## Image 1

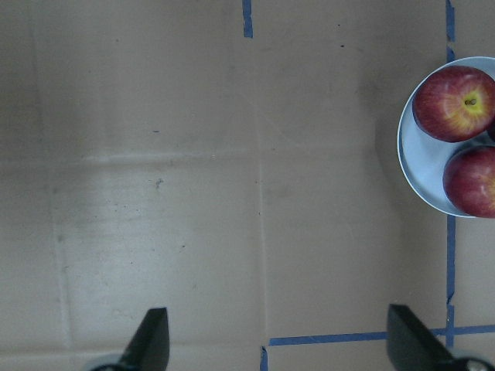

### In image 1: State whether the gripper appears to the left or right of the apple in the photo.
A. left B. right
A.

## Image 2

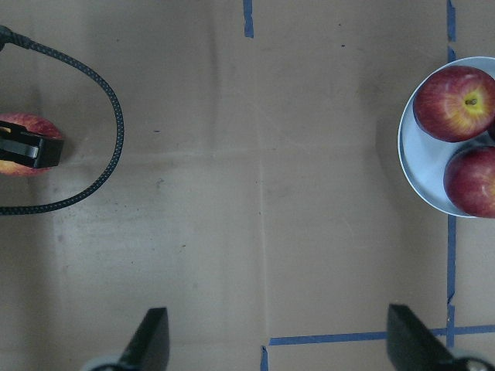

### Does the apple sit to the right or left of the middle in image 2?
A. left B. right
B.

